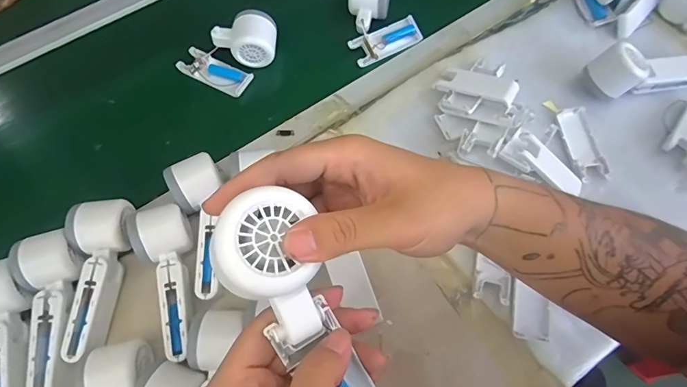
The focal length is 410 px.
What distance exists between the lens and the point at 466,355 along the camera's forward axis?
17.02 inches

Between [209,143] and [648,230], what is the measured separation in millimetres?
475

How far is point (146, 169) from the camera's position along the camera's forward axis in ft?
1.72

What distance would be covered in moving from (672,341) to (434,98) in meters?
0.36

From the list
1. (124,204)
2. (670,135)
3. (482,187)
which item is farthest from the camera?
(670,135)

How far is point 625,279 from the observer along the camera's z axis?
0.27 meters

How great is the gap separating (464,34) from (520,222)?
0.43 m

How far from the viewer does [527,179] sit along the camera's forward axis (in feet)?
1.58

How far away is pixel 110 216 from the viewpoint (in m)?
0.45

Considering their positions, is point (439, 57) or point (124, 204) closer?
point (124, 204)

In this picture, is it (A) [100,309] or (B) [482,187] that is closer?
(B) [482,187]

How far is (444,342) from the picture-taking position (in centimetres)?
43.7

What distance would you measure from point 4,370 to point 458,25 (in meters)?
0.69

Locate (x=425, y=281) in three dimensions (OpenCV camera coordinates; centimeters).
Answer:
(9.4, 10.1, 46.3)

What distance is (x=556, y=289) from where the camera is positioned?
0.938 ft

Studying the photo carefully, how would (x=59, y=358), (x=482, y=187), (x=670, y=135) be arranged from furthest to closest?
(x=670, y=135), (x=59, y=358), (x=482, y=187)

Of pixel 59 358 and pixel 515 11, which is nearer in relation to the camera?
pixel 59 358

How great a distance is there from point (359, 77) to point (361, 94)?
2.8cm

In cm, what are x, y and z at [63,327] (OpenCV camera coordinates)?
(-28.5, 13.7, 41.9)

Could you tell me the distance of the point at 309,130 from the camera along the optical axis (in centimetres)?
54.0

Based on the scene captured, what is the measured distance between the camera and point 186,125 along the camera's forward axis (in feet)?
1.80

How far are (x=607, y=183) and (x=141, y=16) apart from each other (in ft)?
2.45

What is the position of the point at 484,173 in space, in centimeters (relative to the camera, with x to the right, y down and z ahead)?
(8.7, -1.2, 24.9)
